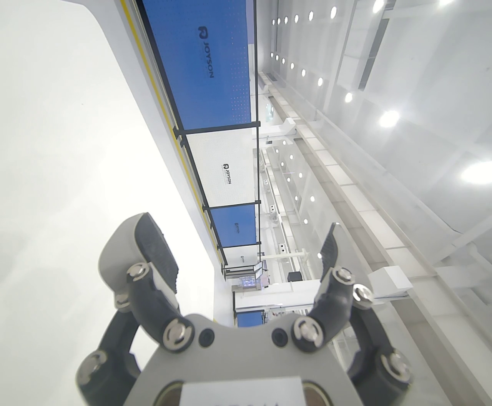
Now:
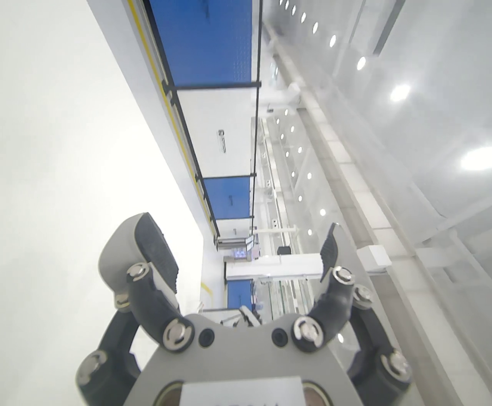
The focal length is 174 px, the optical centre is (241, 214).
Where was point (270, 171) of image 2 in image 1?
[274, 197]
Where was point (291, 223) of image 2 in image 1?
[299, 247]
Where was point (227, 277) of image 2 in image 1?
[237, 309]
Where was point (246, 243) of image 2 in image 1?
[255, 270]
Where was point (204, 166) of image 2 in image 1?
[211, 197]
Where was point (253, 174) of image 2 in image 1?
[258, 201]
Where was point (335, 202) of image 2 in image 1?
[342, 224]
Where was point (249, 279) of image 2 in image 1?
[260, 310]
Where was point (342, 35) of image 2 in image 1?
[328, 76]
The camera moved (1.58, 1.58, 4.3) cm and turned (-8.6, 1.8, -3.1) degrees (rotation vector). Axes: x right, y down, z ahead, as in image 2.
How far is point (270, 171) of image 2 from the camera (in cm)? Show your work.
Same point in image 1: (274, 197)
Lens distortion: small
Without the rotation = (274, 197) rotated by (8.6, -1.8, 3.1) degrees = (271, 172)
Disparity in x = 271 − 270 = 1 px, too small to triangulate
Depth ≈ 647.2 cm
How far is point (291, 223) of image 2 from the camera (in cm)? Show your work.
Same point in image 1: (299, 247)
Lens distortion: small
Without the rotation = (299, 247) rotated by (8.6, -1.8, 3.1) degrees = (291, 223)
Disparity in x = 291 − 291 = 0 px, too small to triangulate
Depth ≈ 608.9 cm
